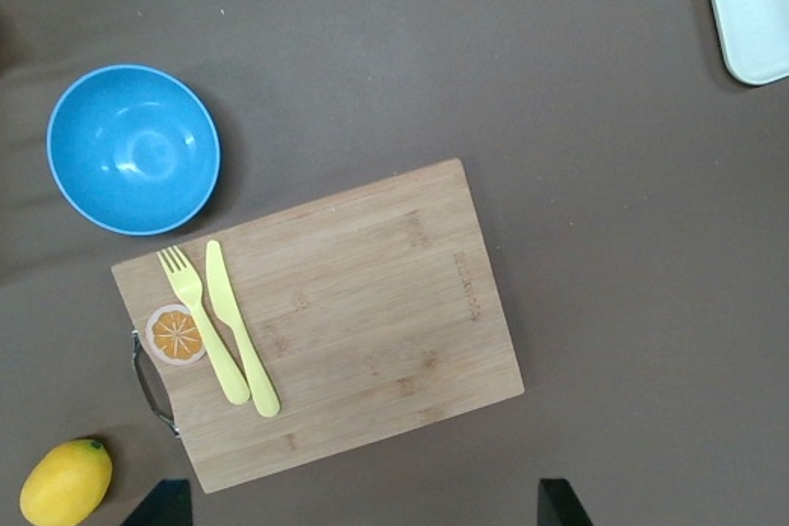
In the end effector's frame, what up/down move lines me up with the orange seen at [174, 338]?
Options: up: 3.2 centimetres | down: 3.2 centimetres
down: 3.2 centimetres
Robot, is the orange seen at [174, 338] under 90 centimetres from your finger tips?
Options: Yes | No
Yes
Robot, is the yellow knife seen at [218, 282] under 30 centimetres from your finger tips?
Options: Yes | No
No
